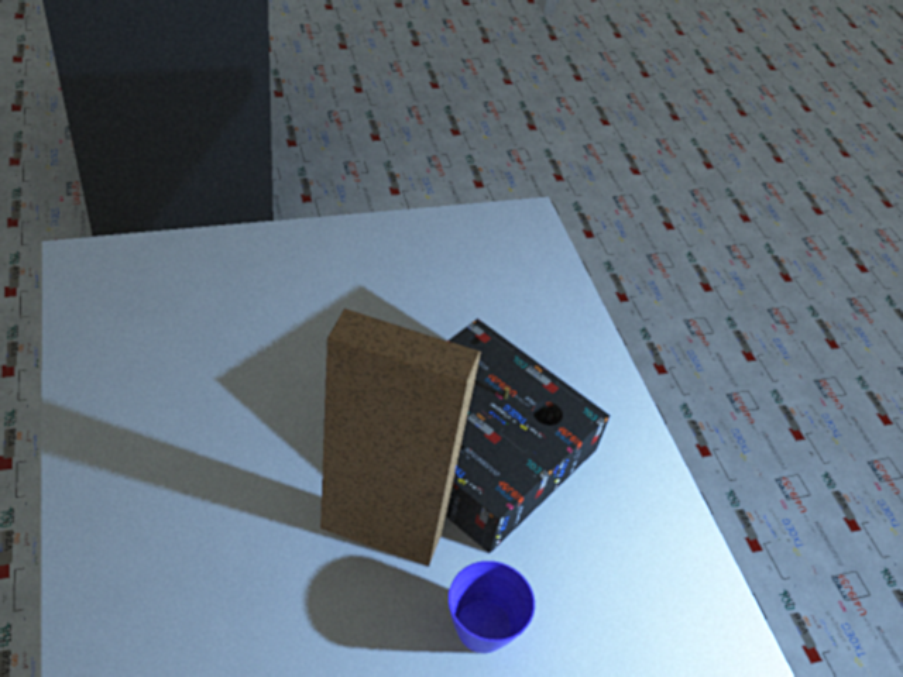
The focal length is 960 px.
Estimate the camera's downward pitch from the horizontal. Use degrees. 47
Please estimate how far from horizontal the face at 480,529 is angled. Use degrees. 90
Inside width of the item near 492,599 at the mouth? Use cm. 6.5
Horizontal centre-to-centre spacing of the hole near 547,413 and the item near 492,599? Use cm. 19.2
